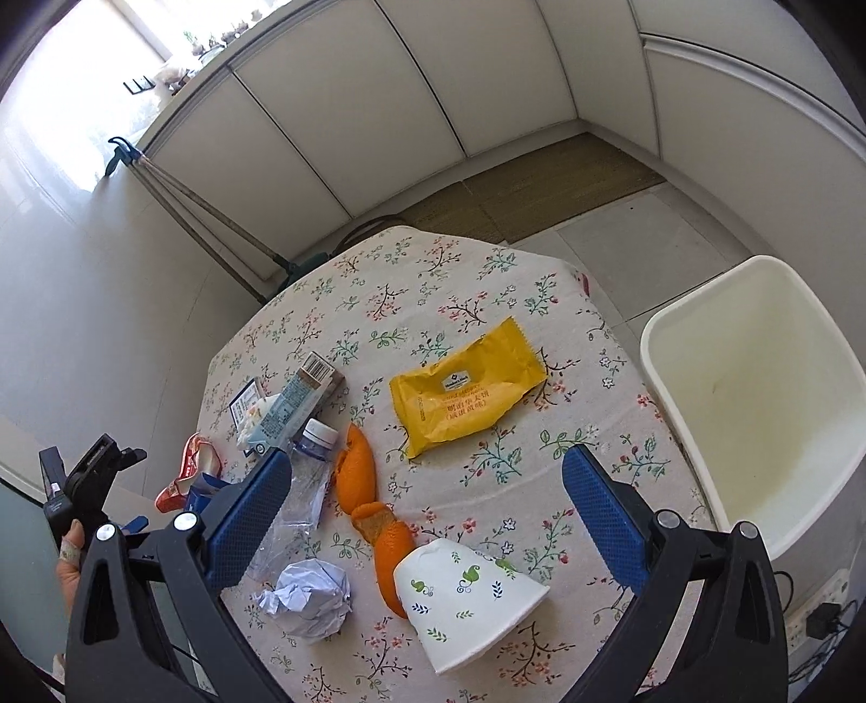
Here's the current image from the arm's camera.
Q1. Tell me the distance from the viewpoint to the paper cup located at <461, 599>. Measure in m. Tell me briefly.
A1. The depth of the paper cup located at <461, 599> is 0.160 m.

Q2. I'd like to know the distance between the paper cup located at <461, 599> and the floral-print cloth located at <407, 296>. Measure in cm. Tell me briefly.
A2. The paper cup located at <461, 599> and the floral-print cloth located at <407, 296> are 31.5 cm apart.

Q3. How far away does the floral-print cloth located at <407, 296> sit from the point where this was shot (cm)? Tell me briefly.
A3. The depth of the floral-print cloth located at <407, 296> is 38.6 cm.

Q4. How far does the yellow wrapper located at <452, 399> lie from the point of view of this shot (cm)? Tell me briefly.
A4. The depth of the yellow wrapper located at <452, 399> is 27.9 cm.

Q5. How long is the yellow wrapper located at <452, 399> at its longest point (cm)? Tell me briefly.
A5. The object referred to as the yellow wrapper located at <452, 399> is roughly 12.3 cm long.

